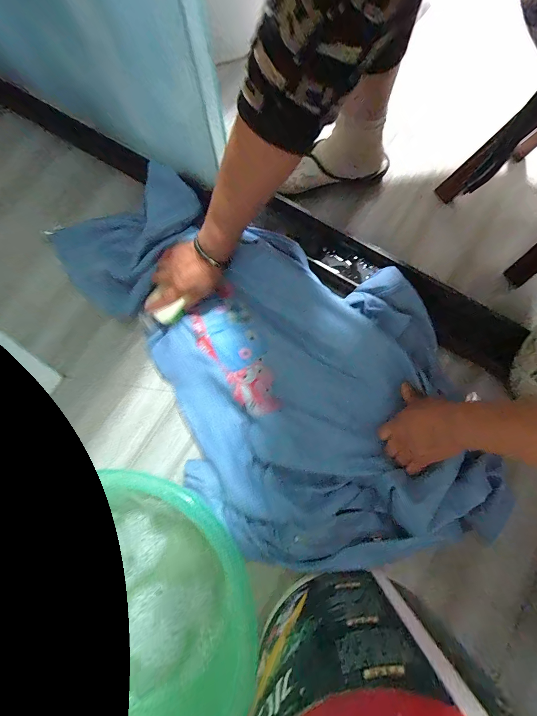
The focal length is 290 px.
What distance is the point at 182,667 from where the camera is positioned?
364mm

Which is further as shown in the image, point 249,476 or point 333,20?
point 249,476

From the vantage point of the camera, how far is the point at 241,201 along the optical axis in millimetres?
369

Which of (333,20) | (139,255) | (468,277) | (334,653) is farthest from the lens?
(468,277)

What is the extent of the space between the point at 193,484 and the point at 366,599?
26.3cm

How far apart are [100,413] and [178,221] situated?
336mm

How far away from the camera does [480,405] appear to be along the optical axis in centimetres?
32.4

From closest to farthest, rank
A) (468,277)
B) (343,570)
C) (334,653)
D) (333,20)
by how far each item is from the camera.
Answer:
1. (333,20)
2. (334,653)
3. (343,570)
4. (468,277)

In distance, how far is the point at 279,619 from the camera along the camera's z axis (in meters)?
0.36

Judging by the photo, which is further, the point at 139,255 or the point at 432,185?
the point at 432,185

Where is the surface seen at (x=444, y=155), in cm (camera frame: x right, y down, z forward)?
(30.7, -35.5, 50.4)

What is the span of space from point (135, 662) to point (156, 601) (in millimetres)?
70

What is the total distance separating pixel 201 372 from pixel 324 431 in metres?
0.22

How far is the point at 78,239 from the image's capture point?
0.50 metres

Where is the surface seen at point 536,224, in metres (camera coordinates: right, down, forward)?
(0.490, -0.245, 0.528)

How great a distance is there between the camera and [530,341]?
0.42 metres

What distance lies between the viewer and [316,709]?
0.22 m

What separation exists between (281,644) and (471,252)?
0.68m

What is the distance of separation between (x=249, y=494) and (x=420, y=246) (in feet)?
1.70

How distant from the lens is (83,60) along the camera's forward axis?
403 millimetres

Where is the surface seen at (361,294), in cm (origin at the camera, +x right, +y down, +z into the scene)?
(14.6, -10.1, 45.7)

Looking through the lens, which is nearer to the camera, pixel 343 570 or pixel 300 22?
pixel 300 22

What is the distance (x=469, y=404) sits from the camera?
1.113ft
